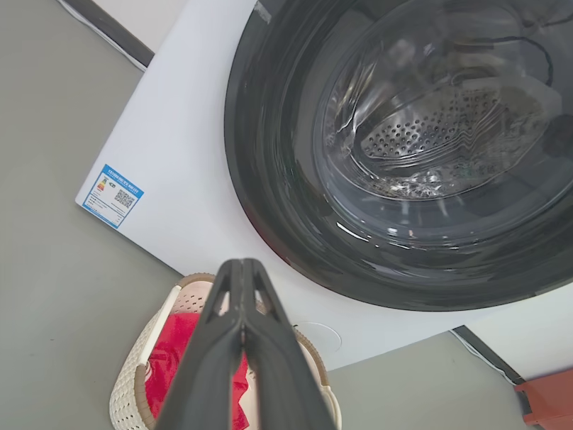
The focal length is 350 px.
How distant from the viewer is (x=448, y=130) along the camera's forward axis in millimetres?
441

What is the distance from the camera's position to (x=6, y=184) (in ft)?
1.62

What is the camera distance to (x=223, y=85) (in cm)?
38.8

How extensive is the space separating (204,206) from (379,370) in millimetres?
647

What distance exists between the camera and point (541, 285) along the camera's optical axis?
0.46 meters

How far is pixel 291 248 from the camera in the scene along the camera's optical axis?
499mm

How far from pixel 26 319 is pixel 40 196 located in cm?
20.5

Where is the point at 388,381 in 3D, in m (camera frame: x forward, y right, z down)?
(0.886, 0.249, 0.410)

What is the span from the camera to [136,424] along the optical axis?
0.35m

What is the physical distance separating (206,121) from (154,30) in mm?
535

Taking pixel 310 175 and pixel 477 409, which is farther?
pixel 477 409

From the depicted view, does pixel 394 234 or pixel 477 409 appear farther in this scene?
pixel 477 409

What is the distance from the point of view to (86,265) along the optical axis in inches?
20.37

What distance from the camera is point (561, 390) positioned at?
127.5 centimetres

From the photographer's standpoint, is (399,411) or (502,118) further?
(399,411)

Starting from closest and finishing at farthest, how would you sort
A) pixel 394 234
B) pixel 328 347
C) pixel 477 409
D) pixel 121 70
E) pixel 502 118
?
pixel 502 118 < pixel 394 234 < pixel 328 347 < pixel 121 70 < pixel 477 409

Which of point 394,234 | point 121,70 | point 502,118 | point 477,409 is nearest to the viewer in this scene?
point 502,118

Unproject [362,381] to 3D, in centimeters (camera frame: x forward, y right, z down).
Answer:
(81.9, 17.1, 38.2)

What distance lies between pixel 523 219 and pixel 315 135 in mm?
271

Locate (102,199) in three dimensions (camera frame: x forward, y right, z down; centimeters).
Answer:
(52.6, -29.3, -2.5)

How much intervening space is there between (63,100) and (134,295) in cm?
43.0

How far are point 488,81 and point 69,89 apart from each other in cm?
73.4

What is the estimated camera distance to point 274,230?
19.04 inches
